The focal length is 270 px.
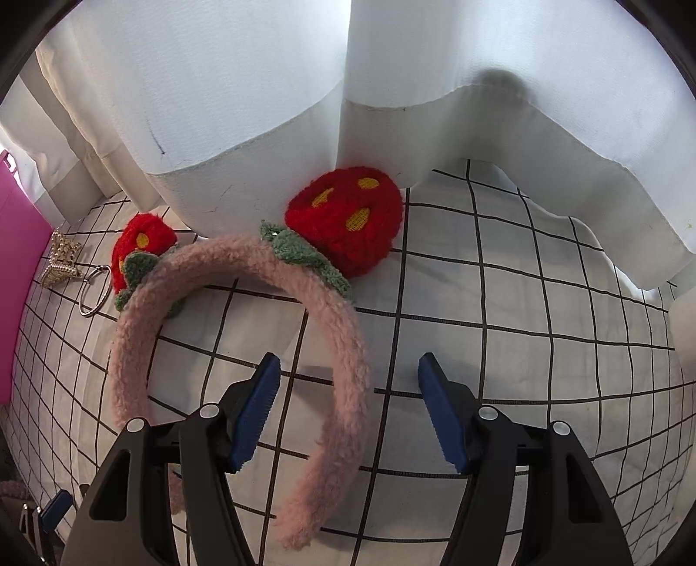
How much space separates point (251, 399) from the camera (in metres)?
0.081

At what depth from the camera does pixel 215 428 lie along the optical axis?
6.7cm

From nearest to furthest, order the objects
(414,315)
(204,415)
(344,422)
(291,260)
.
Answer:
(204,415) < (344,422) < (291,260) < (414,315)

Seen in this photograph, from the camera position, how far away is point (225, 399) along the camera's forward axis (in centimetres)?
7.9

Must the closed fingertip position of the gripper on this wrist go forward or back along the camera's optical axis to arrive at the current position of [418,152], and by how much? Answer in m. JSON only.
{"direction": "forward", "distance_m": 0.033}

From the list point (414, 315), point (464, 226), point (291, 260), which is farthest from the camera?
point (464, 226)

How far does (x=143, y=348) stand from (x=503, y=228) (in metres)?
0.235

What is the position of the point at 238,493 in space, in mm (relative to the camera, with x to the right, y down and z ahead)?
(-56, 99, 97)

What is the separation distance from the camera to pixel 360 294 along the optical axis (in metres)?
0.139

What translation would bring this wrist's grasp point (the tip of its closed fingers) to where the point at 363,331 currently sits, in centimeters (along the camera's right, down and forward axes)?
(0.5, -1.9, 0.1)

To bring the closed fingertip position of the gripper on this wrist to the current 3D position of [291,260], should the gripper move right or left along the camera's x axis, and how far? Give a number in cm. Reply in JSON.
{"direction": "left", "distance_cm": 2.7}

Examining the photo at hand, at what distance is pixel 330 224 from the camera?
12.3cm

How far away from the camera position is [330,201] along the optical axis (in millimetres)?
128

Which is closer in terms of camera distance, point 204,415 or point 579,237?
point 204,415

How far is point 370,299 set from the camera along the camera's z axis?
137mm

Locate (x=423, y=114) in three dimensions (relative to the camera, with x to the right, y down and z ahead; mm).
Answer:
(46, -114, 139)

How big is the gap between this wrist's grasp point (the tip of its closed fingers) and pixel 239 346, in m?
0.060

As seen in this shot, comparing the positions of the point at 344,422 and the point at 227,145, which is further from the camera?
the point at 227,145

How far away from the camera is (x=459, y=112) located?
0.163 metres

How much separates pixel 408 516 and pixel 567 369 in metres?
0.115

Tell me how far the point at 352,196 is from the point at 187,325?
11.8 cm

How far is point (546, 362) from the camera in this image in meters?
0.114

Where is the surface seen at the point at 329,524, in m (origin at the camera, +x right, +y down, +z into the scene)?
(-0.010, 0.107, 0.090)

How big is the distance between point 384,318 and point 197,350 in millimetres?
104

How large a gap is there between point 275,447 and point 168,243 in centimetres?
14.1

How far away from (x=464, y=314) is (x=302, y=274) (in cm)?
8.3

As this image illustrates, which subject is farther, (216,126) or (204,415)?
(216,126)
